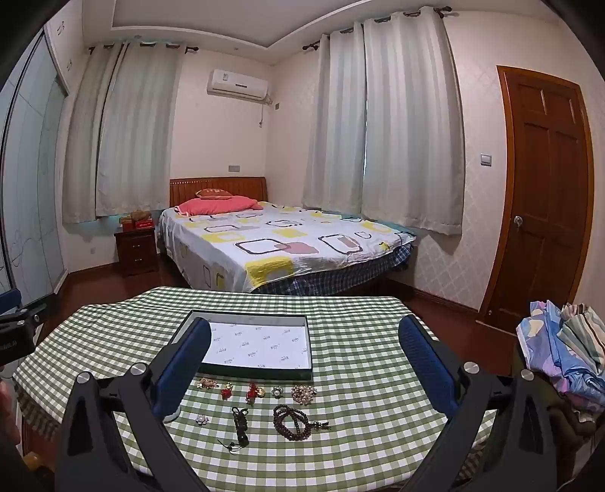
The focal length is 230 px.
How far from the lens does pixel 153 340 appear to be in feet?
1.60

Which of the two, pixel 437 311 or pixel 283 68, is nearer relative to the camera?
pixel 437 311

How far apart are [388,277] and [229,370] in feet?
6.10

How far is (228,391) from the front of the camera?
376 mm

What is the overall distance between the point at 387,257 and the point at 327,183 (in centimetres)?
108.7

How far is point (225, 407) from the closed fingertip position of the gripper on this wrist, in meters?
0.36

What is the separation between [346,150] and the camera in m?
2.05

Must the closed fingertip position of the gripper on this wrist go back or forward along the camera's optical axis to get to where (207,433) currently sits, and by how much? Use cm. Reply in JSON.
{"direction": "forward", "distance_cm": 14.9}

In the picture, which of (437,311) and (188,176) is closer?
(437,311)

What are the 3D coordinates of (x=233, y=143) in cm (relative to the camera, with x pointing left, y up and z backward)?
(98.6, 150.2, -280.6)

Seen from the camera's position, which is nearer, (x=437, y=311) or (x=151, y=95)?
(x=437, y=311)

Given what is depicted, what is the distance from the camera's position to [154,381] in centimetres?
6.3

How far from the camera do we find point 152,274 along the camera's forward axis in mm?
2042

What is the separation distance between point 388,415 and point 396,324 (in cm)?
34.2

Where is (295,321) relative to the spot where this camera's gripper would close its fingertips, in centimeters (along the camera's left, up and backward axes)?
(2.8, -15.1, -49.4)

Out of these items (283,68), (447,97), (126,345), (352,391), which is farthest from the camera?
(283,68)

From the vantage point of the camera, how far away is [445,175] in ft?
4.67

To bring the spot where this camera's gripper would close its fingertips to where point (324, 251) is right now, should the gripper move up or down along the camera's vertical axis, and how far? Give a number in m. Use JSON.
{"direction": "up", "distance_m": 0.050}

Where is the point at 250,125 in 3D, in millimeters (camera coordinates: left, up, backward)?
(785, 1833, -2893)

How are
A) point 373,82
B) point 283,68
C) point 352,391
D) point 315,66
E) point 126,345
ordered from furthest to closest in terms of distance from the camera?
point 283,68, point 315,66, point 373,82, point 126,345, point 352,391

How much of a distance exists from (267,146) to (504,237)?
10.203 ft

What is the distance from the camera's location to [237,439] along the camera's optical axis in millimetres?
280

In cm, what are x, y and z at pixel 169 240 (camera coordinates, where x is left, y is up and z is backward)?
(130.6, 12.2, -195.5)

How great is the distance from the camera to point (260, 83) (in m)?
2.62

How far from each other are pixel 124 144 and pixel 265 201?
6.742 feet

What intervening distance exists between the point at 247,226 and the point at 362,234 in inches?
31.87

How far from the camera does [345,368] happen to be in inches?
18.59
